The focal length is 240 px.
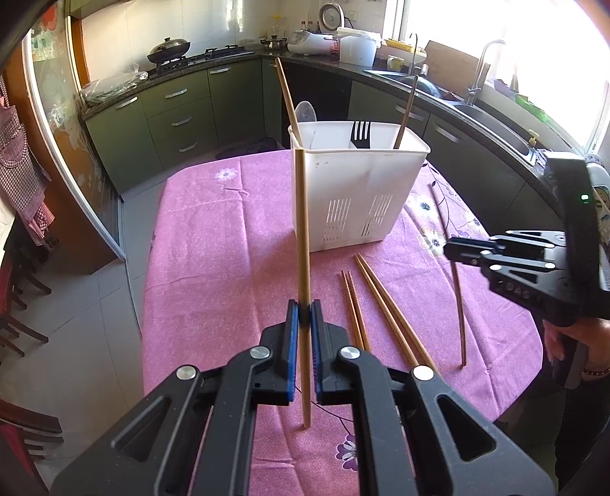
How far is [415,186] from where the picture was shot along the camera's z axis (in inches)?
16.51

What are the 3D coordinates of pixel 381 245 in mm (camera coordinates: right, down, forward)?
(115, -7, 329)

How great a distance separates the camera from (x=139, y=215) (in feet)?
4.341

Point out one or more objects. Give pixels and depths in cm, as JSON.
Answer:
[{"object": "caddy", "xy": [355, 191], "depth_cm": 23.4}]

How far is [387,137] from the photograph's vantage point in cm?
24.5

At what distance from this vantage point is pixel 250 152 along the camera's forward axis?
170.5 cm

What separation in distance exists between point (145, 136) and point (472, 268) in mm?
1784

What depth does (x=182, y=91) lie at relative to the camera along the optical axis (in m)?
1.114

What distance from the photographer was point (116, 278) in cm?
103.3

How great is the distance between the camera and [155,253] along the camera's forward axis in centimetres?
30.3

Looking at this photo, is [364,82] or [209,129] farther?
[209,129]

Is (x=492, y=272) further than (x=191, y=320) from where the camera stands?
No

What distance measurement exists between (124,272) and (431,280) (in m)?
1.431

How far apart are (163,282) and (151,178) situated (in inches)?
63.69

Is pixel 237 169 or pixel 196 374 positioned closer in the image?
pixel 196 374

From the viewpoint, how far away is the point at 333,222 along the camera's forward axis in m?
0.269

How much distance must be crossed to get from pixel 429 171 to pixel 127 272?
1457mm

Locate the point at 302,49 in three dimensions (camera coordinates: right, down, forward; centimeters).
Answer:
(-0.4, -119.9, 102.6)
